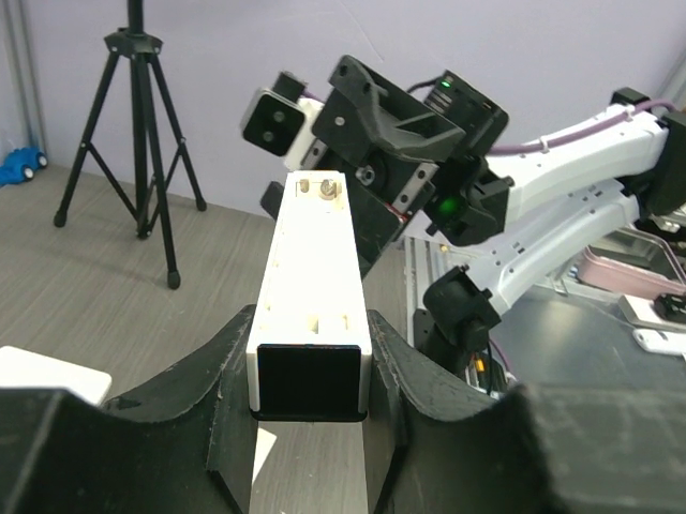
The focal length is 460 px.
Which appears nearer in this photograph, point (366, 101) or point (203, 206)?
point (366, 101)

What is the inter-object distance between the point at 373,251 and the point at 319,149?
86 millimetres

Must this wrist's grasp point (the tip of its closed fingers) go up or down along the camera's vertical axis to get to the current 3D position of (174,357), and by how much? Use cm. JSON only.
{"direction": "down", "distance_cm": 10.7}

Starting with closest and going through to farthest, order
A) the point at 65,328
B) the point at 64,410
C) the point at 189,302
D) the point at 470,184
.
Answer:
the point at 64,410
the point at 470,184
the point at 65,328
the point at 189,302

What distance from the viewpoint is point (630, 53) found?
0.695 metres

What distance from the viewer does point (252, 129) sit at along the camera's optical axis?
36.2 cm

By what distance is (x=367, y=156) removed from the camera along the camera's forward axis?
321 mm

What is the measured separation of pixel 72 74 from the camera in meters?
0.764

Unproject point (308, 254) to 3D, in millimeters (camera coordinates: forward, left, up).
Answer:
(155, 12, 1)

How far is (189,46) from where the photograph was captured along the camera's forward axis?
0.721 metres

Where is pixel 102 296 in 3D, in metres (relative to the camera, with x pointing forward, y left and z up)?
(0.616, 0.332, -0.054)

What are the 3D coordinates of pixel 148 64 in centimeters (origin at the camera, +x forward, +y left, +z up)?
(55.6, 24.1, 23.8)

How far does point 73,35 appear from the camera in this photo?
0.729 m

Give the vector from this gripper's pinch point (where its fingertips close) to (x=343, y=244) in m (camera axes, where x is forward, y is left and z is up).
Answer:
(0.014, -0.012, 0.023)

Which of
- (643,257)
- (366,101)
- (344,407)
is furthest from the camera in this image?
(643,257)

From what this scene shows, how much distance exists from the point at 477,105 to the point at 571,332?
56.5 centimetres

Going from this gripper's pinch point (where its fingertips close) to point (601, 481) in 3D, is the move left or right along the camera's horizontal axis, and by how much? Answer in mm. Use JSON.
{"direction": "right", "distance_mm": 29}

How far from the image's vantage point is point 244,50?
719 millimetres

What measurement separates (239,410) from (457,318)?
1.608ft

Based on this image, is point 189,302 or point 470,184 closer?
point 470,184

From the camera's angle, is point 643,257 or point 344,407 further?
point 643,257

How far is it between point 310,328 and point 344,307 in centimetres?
1.3

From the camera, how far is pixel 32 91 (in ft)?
2.568

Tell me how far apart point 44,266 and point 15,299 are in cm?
7.0

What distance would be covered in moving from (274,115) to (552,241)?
1.154 ft

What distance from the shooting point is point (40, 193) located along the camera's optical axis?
2.493 feet

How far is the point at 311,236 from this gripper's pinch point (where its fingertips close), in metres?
0.034
